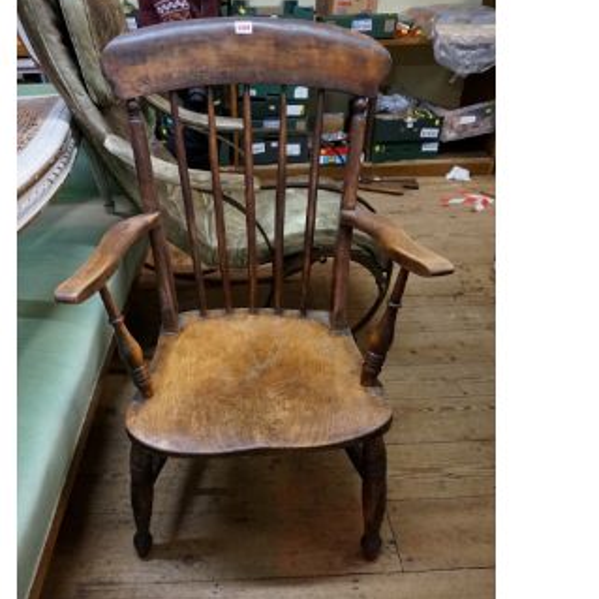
| the chair back rest at 245,70 width (cm) | 48 |
| the curved top rail span (cm) | 49 |
| the curved top rail at 245,55 to the box with green lid at 367,23 straight line (cm) | 175 |
| the box with green lid at 367,23 camera depth (cm) | 273 |
